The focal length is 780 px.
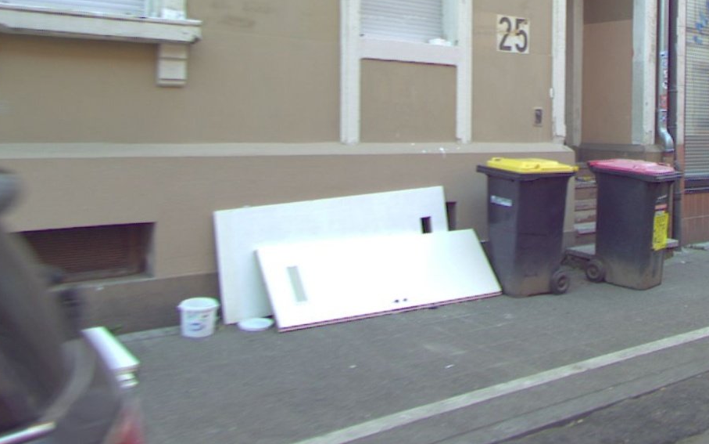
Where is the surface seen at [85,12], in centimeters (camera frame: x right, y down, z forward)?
(-161, -122, 483)

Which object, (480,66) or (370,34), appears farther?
(480,66)

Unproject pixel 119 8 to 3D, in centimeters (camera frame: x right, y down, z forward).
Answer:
(-155, -137, 527)

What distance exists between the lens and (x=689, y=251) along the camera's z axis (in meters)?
7.96

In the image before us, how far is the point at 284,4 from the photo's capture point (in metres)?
5.68

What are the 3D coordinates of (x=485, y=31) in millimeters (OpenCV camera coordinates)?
(1165, -1623, 6727)

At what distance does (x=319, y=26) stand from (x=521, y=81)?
7.11ft

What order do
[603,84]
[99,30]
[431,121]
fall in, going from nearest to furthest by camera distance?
[99,30] → [431,121] → [603,84]

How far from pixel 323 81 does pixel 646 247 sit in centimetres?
307

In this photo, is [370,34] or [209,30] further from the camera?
[370,34]

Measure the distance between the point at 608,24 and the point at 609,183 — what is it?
264 centimetres

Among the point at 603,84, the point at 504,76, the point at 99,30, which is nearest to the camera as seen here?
the point at 99,30

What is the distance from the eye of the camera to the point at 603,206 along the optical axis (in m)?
6.72

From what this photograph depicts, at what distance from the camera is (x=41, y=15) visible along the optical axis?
4.77 meters

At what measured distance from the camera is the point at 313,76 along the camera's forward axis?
588 cm

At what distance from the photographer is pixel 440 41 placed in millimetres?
6479

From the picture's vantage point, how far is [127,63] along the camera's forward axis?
5165 mm

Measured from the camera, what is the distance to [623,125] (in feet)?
27.5

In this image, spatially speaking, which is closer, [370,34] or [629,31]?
[370,34]

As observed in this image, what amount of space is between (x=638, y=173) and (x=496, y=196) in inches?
50.7

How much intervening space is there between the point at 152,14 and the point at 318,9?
51.2 inches

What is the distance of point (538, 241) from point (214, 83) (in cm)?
276

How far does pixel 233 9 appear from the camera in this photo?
550 centimetres
